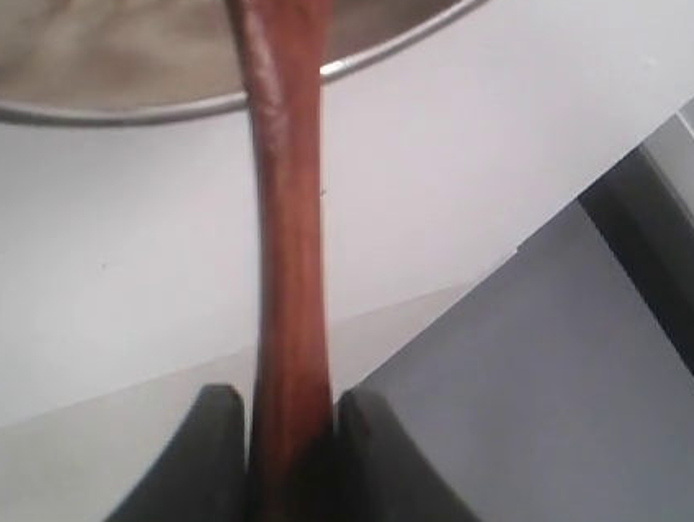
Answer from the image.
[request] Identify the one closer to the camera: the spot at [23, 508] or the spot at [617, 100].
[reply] spot at [617, 100]
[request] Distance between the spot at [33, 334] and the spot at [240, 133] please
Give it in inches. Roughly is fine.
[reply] 5
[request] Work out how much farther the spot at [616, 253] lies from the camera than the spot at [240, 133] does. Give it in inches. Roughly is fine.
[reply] 29
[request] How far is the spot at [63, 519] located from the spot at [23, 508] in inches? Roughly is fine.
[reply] 5
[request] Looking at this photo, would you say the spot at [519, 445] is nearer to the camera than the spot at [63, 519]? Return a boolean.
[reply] False
